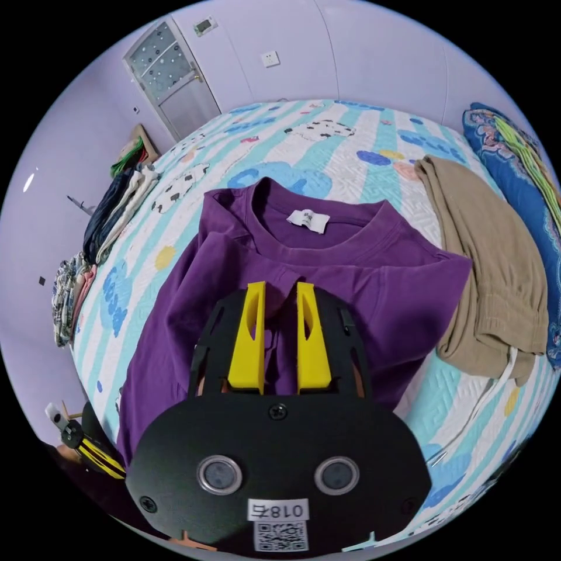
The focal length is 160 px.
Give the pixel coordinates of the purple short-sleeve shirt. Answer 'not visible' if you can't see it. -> (374, 275)
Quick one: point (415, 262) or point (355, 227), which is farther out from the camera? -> Point (355, 227) is the farther one.
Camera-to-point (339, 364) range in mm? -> I'd say 66 millimeters.
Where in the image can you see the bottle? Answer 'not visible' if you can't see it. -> not visible
